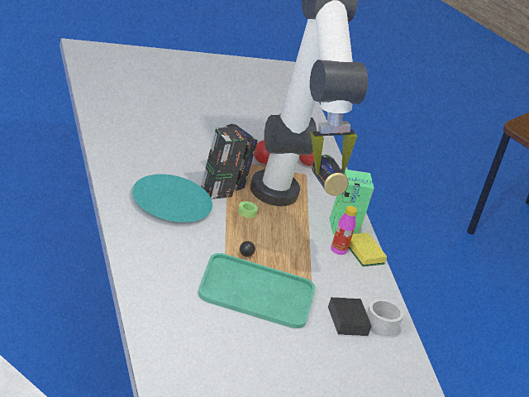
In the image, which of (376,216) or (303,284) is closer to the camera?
(303,284)

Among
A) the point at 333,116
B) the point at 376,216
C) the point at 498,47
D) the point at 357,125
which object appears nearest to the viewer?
the point at 333,116

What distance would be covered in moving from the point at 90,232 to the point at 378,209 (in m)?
1.117

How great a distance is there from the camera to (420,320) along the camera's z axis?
5.507 meters

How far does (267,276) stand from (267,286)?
0.044 m

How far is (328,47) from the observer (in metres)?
4.288

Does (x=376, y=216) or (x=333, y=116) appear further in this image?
(x=376, y=216)

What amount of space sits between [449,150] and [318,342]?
2370 millimetres

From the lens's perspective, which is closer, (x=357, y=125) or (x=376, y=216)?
(x=376, y=216)

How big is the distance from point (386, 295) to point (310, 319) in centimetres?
27.2

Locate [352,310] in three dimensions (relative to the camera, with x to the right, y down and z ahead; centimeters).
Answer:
(22.8, 29.0, 433.0)

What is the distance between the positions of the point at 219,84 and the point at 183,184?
2.031 feet

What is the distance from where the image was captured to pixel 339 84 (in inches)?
165.91

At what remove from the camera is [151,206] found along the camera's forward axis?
4554 millimetres

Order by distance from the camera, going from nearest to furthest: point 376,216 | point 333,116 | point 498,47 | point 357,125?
1. point 333,116
2. point 376,216
3. point 357,125
4. point 498,47

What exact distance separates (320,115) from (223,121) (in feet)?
1.123

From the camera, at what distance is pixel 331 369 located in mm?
4166

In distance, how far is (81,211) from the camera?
5562 mm

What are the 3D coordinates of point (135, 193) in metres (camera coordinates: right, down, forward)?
(-0.352, -0.012, 4.570)

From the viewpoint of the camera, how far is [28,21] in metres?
6.520

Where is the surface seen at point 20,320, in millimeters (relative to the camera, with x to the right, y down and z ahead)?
(-735, 367, 5025)

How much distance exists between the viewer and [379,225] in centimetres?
592.0

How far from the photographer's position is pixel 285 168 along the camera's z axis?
15.329 feet
